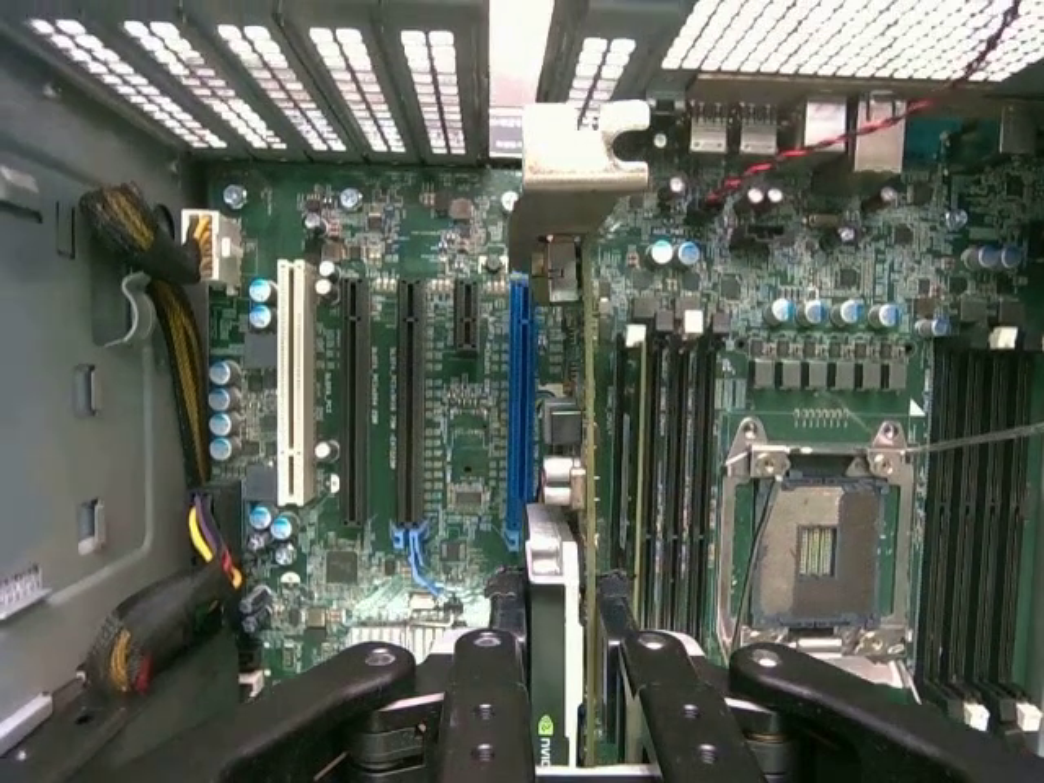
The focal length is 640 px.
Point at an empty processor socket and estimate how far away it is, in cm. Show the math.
Pixel: (811, 547)
Edges: (813, 627), (822, 487)
Size in pixels = sqrt((822 - 813)**2 + (627 - 487)**2) = 140 px
Physical size ~ 5.5 cm
Depth = focal length * physical size / size in pixels = 640 * 5.5 / 140 = 25.1 cm
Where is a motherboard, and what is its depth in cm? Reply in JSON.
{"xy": [441, 459], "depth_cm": 24.0}
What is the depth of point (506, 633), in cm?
11.3
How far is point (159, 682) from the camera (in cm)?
17.8
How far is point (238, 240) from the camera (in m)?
0.229
